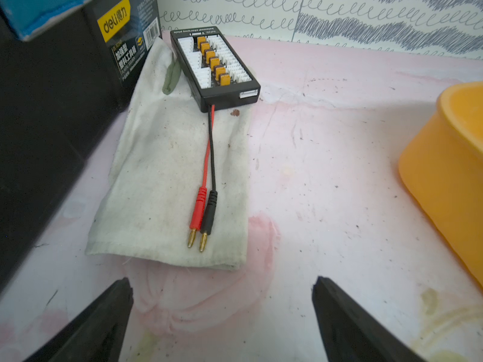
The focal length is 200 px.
Could you work out the full three-part move from my fingertips to the black connector board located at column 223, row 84 (centimeters)? Use a full sentence.
Your fingertips get to the black connector board if you move the hand 0.1 cm to the right, 7.1 cm up and 17.2 cm forward.
